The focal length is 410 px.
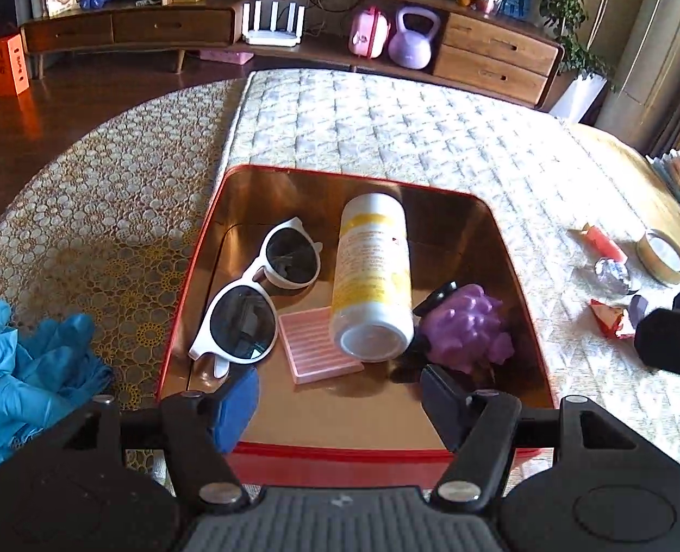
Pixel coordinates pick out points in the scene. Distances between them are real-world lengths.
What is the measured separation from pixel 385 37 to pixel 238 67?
2.191 ft

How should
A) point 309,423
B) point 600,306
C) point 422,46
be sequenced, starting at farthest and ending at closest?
point 422,46, point 600,306, point 309,423

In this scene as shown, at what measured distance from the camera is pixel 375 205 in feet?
0.854

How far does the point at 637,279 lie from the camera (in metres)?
0.343

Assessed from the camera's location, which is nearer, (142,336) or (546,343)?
(142,336)

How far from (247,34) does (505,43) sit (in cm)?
106.8

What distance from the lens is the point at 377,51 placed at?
4.816 ft

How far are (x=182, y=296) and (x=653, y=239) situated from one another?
478 millimetres

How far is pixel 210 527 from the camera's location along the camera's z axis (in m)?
0.050

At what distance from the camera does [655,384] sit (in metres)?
0.257

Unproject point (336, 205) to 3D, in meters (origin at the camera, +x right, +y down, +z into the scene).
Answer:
(-0.003, -0.048, 0.277)

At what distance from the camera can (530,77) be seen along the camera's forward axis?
1428mm

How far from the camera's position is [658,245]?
0.362 metres

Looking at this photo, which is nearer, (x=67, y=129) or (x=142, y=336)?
(x=142, y=336)

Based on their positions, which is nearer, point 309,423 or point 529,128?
point 309,423

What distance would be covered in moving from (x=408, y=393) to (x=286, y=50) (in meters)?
1.624

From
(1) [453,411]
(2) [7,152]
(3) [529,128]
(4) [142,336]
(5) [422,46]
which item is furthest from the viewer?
(5) [422,46]

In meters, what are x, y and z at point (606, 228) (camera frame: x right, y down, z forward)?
(0.306, -0.055, 0.393)

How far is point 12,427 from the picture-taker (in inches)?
5.87

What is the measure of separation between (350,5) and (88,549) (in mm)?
1966

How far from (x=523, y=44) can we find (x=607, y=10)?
0.533 m

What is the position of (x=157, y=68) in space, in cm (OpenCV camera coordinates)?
(-83.7, -95.7, 156.2)

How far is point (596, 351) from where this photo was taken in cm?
27.2
